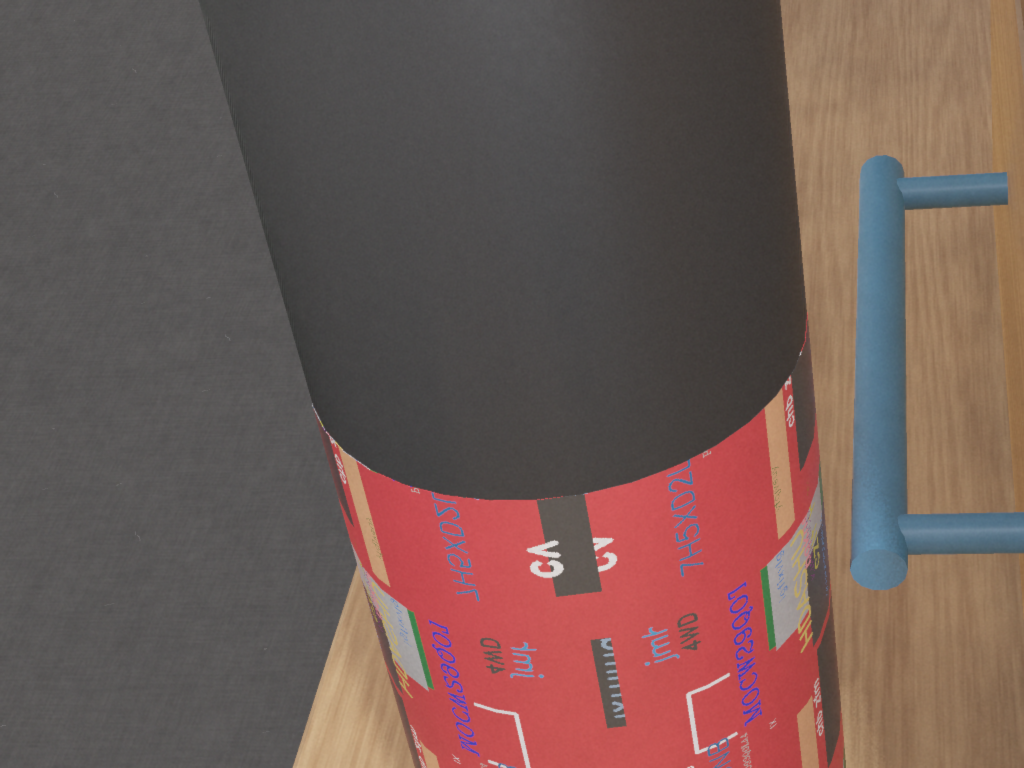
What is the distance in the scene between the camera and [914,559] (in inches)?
19.78

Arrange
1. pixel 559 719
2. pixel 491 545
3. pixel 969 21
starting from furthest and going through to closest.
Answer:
pixel 969 21
pixel 559 719
pixel 491 545

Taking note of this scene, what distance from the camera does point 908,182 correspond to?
47.2 centimetres

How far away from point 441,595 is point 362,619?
196mm

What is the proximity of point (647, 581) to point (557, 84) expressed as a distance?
3.66 inches

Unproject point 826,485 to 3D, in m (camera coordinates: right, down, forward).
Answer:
(0.086, 0.028, 0.531)

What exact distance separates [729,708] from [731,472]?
5.1 centimetres

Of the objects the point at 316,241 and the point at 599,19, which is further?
the point at 316,241

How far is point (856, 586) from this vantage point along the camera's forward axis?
0.50 meters

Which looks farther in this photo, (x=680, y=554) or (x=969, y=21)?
(x=969, y=21)

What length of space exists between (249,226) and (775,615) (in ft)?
6.70

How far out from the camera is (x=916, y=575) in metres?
0.50

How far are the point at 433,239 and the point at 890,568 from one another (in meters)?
0.14

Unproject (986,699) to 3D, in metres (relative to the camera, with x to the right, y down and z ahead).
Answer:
(0.113, 0.075, 0.461)

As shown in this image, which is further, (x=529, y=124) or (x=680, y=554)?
(x=680, y=554)

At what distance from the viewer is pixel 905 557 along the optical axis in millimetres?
372

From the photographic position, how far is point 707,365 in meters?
0.30

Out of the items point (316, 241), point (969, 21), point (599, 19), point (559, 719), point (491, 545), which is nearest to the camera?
point (599, 19)

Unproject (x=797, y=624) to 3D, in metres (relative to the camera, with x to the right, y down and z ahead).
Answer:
(0.051, 0.043, 0.346)

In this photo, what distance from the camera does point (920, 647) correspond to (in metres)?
0.48

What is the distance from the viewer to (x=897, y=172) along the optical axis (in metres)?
0.48

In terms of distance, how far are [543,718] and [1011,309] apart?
0.19m

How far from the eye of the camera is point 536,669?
1.078 feet
